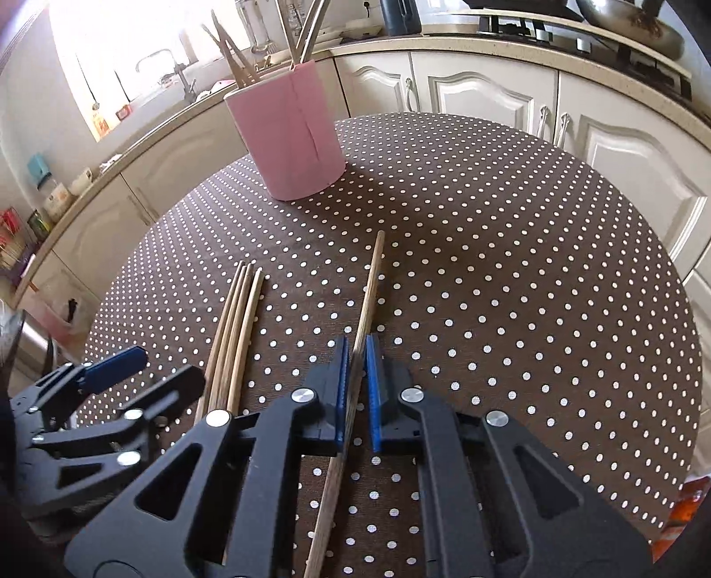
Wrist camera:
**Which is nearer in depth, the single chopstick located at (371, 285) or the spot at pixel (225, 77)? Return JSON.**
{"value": "single chopstick located at (371, 285)"}

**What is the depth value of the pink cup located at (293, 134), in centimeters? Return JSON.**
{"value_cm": 19.3}

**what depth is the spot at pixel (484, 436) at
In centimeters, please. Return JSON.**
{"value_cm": 6.0}

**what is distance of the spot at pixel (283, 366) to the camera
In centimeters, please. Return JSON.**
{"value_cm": 13.7}

